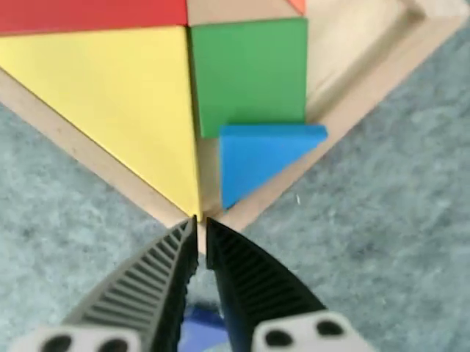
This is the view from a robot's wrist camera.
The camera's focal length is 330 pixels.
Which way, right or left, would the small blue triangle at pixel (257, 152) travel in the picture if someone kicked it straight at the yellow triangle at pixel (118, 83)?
left
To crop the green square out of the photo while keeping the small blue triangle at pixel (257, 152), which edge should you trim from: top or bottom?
top
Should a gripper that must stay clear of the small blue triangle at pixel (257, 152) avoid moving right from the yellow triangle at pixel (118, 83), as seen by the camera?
yes
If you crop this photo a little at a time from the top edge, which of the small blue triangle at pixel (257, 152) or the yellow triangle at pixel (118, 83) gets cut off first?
the yellow triangle
